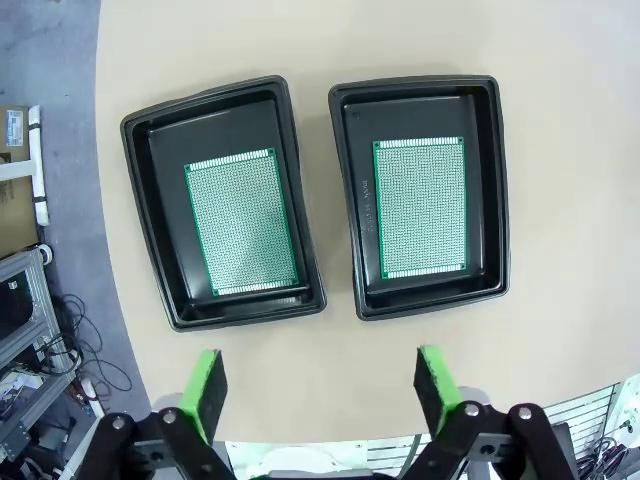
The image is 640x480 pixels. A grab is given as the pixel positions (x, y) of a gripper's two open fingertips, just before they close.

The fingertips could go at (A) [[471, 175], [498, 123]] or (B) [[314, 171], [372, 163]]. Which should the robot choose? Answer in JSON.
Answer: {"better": "B", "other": "slips"}

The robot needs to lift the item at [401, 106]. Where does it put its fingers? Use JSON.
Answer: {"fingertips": [[459, 157], [510, 142]]}

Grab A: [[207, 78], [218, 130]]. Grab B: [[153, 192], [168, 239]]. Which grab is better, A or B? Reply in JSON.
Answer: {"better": "A", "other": "too_narrow"}

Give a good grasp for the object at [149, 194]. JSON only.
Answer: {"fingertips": [[283, 212], [323, 214]]}

